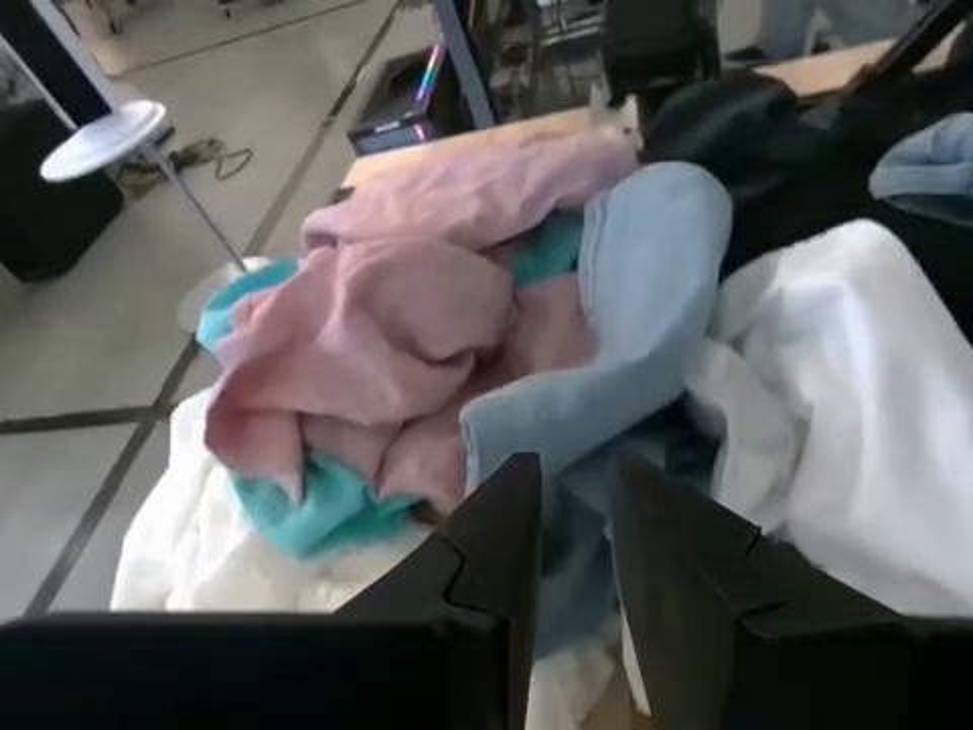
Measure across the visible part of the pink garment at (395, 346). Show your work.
Actual size ≈ 27.8 cm
Opposite edges: (276, 480), (585, 134)
Size in the image = √((585 − 276)² + (480 − 134)²) = 464 px
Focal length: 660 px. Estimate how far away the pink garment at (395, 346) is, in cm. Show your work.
Depth = focal length × actual size ÷ size in the image = 660 × 27.8 ÷ 464 = 39.5 cm
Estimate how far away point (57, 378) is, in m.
2.440
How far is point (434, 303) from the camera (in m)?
0.358
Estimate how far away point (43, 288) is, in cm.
299.3
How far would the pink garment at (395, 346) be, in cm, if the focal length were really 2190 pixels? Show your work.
Depth = focal length × actual size ÷ size in the image = 2190 × 27.8 ÷ 464 = 131.2 cm
